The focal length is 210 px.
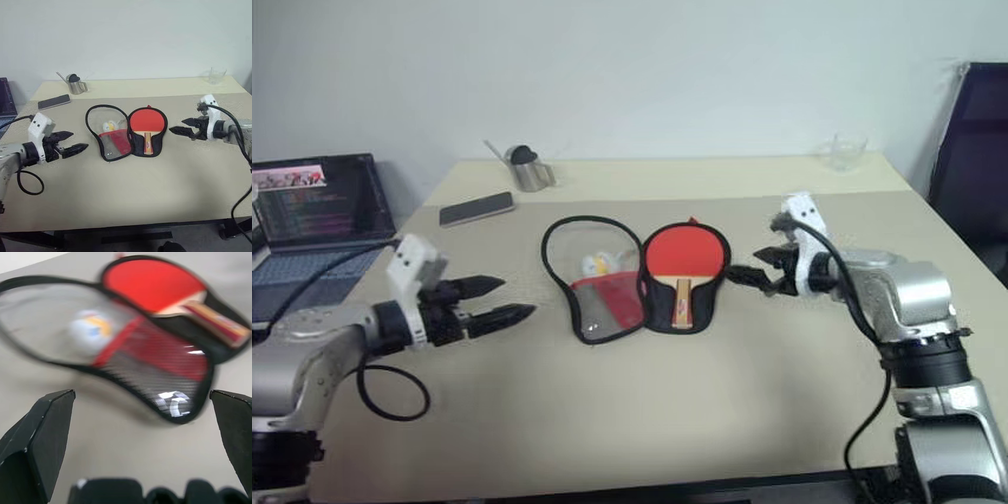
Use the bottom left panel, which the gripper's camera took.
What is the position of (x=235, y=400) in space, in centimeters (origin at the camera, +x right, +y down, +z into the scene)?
(4.4, 0.9, 8.3)

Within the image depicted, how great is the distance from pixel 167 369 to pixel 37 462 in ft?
0.568

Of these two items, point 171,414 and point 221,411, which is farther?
point 171,414

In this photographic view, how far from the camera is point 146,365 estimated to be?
0.208 metres

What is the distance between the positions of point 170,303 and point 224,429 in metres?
0.255

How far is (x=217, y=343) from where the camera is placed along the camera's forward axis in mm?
266

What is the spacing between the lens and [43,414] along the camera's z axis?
69 mm

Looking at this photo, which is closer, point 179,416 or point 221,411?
point 221,411

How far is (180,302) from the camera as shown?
311mm

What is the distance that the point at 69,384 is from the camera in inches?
8.97

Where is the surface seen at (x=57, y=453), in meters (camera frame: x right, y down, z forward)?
(-0.025, 0.028, 0.077)

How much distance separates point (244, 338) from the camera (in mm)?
271

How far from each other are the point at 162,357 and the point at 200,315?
0.111 meters

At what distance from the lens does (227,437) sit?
88 mm

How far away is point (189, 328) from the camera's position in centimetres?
28.1

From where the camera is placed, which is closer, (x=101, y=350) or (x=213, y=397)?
(x=213, y=397)

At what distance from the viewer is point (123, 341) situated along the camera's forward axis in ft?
0.715

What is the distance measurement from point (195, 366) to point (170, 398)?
56mm

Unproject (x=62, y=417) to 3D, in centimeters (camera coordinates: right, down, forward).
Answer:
(-2.6, 1.6, 8.5)

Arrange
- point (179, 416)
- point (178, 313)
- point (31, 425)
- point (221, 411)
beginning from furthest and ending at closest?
point (178, 313)
point (179, 416)
point (221, 411)
point (31, 425)

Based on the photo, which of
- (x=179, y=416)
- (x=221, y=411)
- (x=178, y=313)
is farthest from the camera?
(x=178, y=313)

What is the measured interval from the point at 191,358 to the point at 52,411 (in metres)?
0.188

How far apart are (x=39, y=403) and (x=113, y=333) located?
0.161 m
